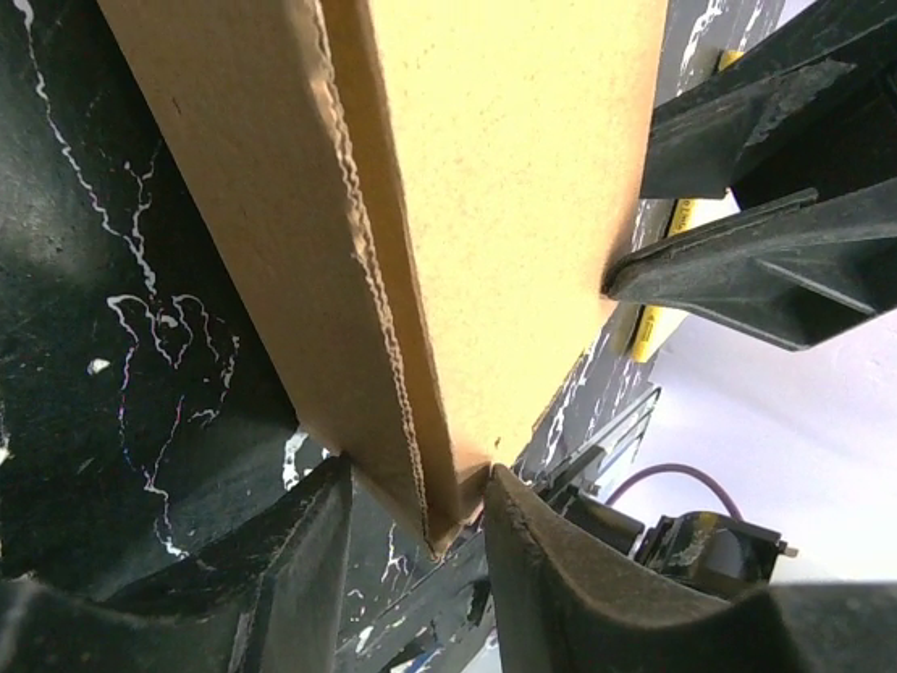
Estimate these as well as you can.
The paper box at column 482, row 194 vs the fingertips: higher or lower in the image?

higher

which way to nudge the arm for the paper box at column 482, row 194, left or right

right

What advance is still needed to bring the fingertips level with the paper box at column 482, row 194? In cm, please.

0.8 cm

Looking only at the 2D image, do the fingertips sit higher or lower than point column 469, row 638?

higher

